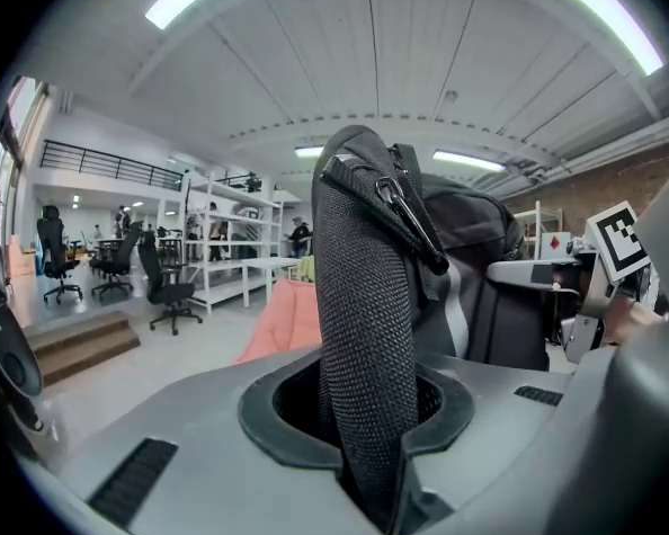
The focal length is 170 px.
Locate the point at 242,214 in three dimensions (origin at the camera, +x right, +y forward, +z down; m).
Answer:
(-1.767, 2.999, -0.994)

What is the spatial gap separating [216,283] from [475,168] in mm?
5581

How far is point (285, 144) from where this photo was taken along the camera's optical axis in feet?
8.826

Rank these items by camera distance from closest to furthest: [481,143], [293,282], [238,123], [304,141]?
[293,282] < [481,143] < [238,123] < [304,141]

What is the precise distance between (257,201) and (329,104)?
7.100ft

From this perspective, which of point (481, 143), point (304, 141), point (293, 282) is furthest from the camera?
point (304, 141)

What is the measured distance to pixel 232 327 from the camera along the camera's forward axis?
195.3 centimetres

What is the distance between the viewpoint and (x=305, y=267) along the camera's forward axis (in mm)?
3556

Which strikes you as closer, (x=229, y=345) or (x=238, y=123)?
(x=229, y=345)

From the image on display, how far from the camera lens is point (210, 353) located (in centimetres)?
142.3

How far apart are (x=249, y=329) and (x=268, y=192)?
10.701 feet

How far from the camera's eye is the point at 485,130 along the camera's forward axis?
1411 mm

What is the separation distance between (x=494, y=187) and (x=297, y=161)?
4700mm

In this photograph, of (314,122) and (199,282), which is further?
(199,282)

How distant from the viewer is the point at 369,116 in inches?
71.05

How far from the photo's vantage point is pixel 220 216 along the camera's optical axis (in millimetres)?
2237

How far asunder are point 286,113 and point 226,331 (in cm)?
295.8

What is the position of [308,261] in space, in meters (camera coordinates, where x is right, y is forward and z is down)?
(-0.558, 3.577, -0.117)

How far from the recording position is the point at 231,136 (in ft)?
7.642

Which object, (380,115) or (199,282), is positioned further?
(199,282)

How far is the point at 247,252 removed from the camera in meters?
3.799

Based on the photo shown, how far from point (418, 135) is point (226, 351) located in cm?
343.0

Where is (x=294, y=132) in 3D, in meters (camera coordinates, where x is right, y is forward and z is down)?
(-0.633, 2.114, -2.007)
